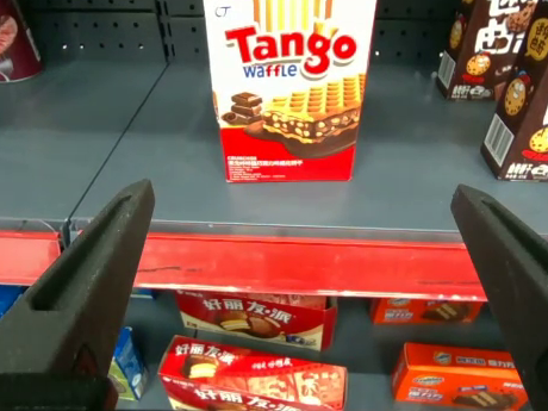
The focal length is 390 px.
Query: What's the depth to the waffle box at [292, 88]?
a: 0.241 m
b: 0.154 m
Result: a
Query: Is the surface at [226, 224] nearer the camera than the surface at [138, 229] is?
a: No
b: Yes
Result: a
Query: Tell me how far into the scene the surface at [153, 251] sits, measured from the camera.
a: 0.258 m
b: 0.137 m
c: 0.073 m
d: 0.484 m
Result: a
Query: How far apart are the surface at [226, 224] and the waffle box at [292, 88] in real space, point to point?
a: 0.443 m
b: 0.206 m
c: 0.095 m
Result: c
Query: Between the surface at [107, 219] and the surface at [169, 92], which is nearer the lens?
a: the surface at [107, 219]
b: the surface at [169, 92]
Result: a
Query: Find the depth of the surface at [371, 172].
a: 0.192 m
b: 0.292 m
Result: b
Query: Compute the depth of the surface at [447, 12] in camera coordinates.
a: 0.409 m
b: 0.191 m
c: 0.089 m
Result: a
